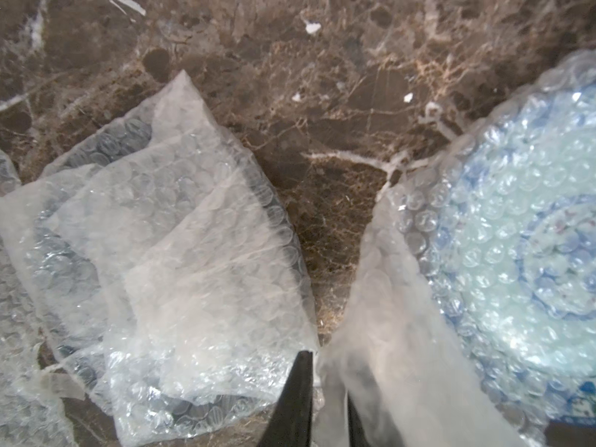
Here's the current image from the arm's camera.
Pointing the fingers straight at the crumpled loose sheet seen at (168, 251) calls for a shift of 7.4cm left and 2.5cm up.
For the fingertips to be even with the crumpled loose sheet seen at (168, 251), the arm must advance 3.5cm.
